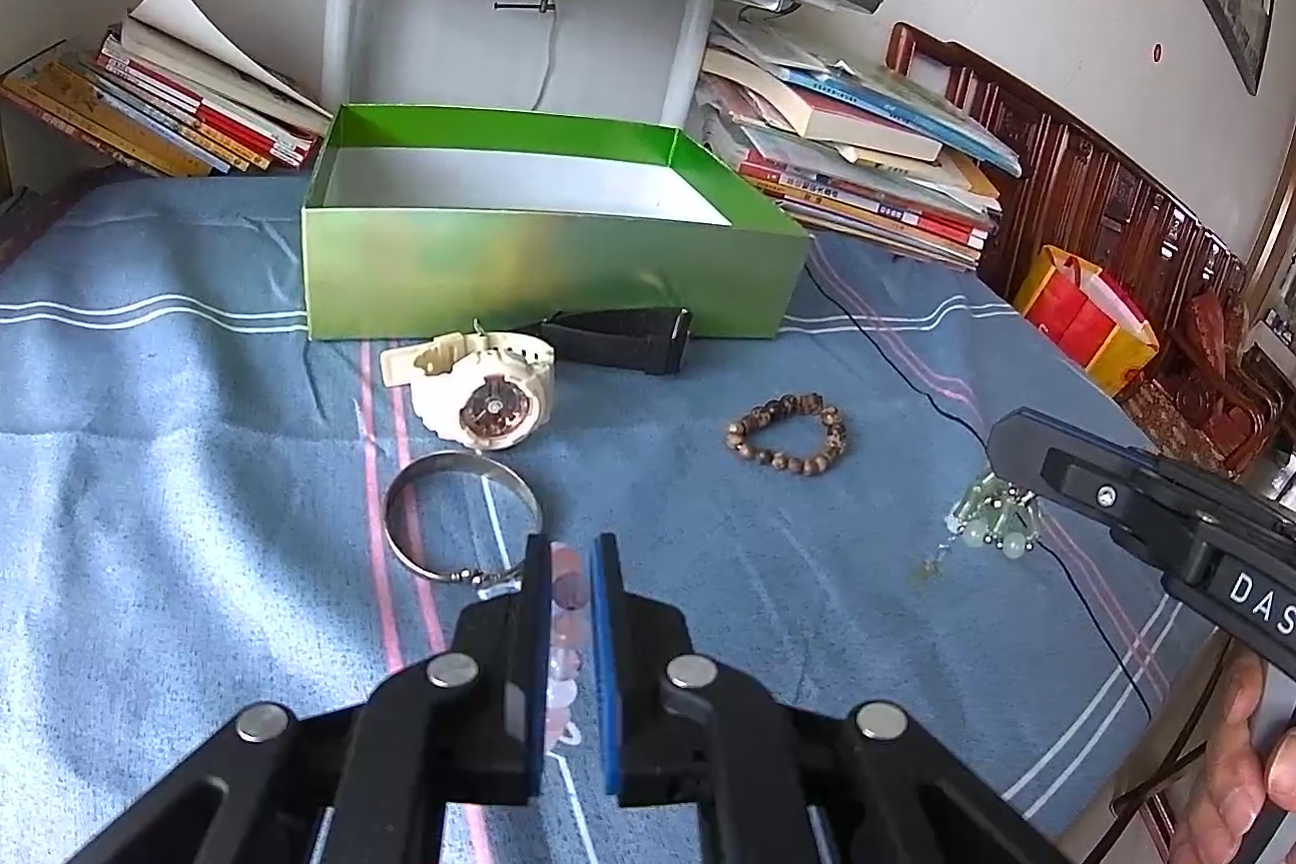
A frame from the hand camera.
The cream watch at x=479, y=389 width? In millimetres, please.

Close to 60mm.

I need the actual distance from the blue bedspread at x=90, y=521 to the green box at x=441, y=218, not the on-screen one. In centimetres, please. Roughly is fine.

~20cm

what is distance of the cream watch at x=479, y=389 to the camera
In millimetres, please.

The depth is 237mm.

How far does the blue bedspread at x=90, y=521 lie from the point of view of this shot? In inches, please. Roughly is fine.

7in, roughly.

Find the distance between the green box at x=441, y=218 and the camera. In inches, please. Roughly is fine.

10in or so.

